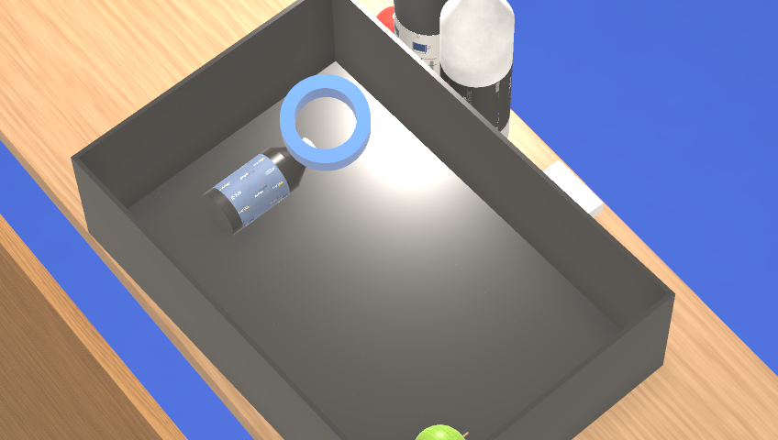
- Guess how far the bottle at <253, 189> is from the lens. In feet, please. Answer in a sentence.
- From where the picture was taken, the bottle at <253, 189> is about 9.4 feet away.
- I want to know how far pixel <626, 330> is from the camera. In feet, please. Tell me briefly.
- The scene depth at pixel <626, 330> is 8.6 feet.
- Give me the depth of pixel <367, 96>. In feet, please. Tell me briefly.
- Pixel <367, 96> has a depth from the camera of 9.8 feet.
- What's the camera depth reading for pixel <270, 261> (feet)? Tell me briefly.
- Pixel <270, 261> lies at roughly 9.4 feet from the camera.
